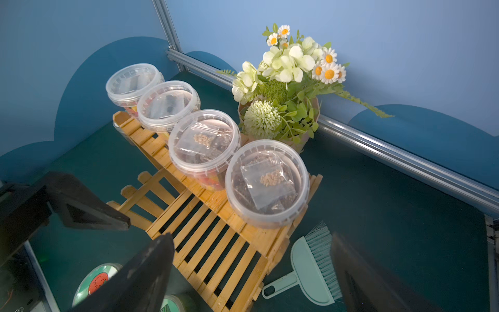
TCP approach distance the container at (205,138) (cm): 10
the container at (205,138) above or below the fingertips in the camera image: above
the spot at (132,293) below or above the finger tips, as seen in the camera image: below
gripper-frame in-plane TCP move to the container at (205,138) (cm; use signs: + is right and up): (-5, 2)
